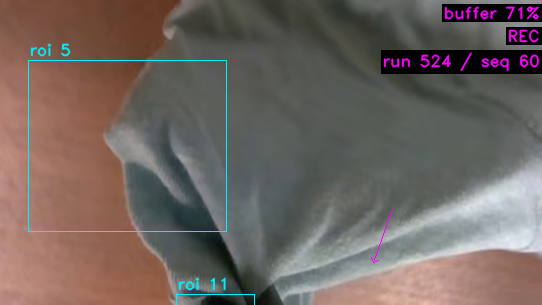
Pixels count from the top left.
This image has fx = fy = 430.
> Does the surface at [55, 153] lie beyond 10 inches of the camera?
No.
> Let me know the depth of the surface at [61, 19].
6.4 inches.
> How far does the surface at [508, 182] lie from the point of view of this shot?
7.8 inches.
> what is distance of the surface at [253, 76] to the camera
6.8 inches.
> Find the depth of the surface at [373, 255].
8.0 inches.
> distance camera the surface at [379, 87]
7.3 inches.
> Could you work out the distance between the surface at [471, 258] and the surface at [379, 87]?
4.3 inches.
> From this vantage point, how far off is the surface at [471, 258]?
9.0 inches.
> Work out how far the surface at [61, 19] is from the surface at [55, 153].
2.3 inches.
